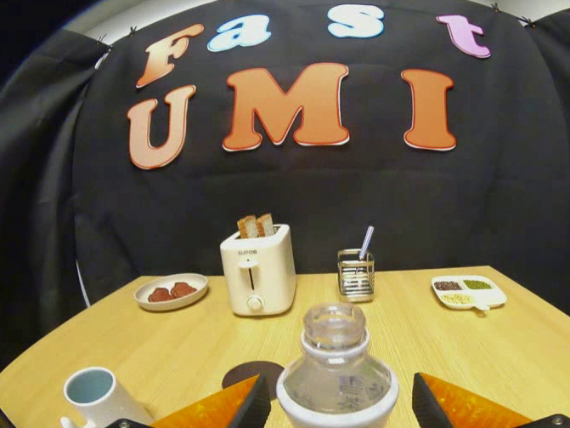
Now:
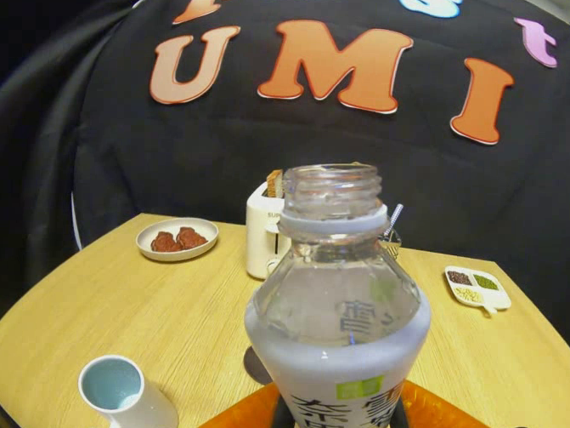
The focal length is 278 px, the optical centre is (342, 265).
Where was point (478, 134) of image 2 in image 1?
[434, 143]
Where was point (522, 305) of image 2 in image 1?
[521, 298]
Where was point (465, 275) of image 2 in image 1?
[455, 282]
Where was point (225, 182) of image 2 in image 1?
[211, 237]
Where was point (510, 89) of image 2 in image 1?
[452, 90]
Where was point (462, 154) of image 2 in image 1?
[424, 166]
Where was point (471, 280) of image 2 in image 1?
[460, 285]
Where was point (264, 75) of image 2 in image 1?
[225, 129]
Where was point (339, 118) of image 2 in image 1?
[300, 158]
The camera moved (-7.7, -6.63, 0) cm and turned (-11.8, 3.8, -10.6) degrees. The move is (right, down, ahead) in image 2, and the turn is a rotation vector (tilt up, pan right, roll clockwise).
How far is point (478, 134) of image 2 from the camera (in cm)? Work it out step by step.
In image 1: (434, 143)
Lens distortion: too large to triangulate
Depth by eye ~ 59.9 cm
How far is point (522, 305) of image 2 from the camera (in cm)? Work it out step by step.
In image 1: (521, 298)
Lens distortion: too large to triangulate
Depth by eye ~ 56.0 cm
